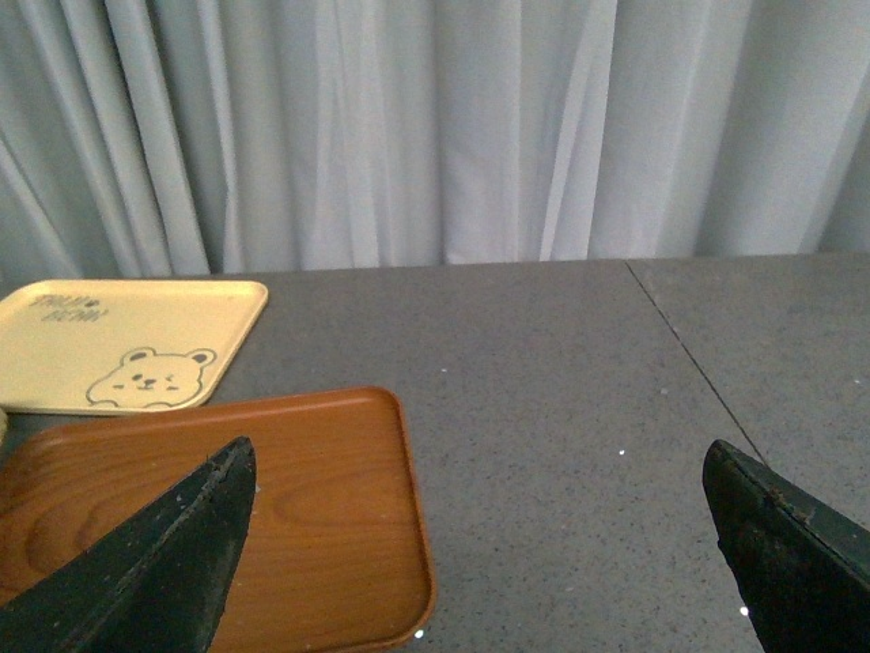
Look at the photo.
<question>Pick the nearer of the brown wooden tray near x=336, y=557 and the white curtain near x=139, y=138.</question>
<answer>The brown wooden tray.</answer>
